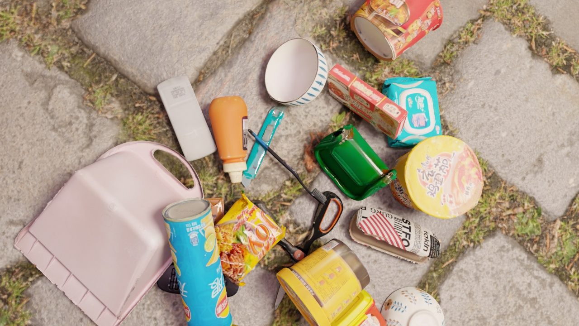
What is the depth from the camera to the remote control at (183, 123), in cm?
73.0
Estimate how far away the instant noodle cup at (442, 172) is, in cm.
73.3
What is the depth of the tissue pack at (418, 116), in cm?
77.4
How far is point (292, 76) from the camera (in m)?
0.700
